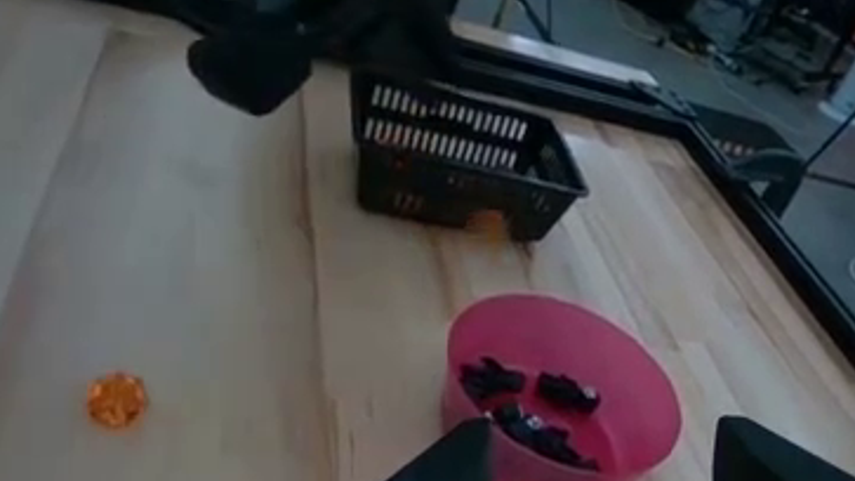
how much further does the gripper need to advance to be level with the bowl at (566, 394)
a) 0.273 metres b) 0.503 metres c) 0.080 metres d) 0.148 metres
a)
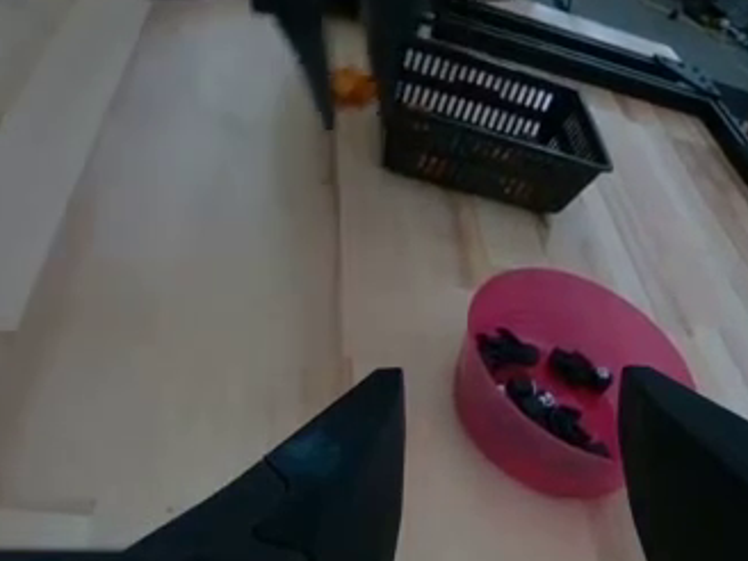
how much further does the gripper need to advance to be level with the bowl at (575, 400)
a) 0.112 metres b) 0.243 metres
b)
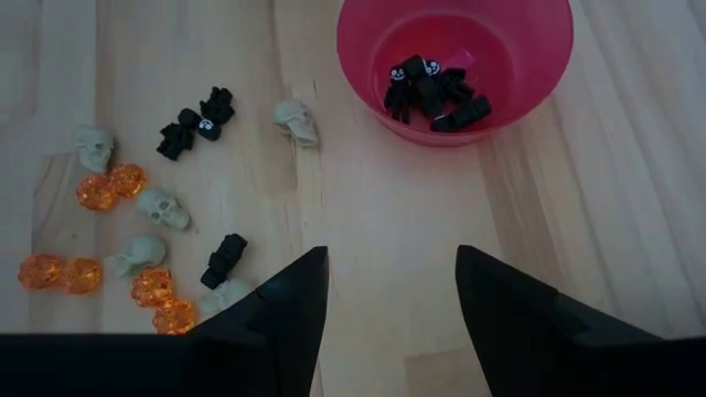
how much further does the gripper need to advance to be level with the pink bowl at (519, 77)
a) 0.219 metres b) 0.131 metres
b)
